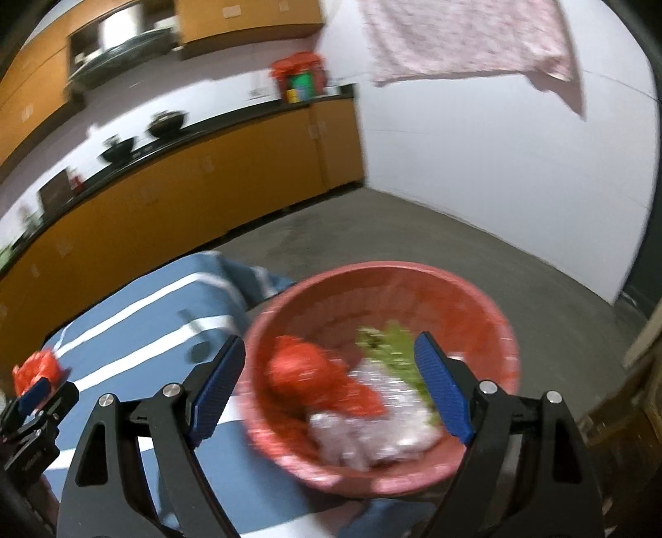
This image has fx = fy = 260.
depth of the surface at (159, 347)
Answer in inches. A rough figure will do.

10 in

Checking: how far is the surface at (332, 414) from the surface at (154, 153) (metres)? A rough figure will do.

1.57 m

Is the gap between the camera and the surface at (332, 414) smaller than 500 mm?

yep

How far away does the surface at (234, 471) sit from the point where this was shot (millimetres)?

142 mm

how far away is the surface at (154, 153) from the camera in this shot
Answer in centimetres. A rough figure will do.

110 cm

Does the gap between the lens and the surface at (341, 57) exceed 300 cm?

nope

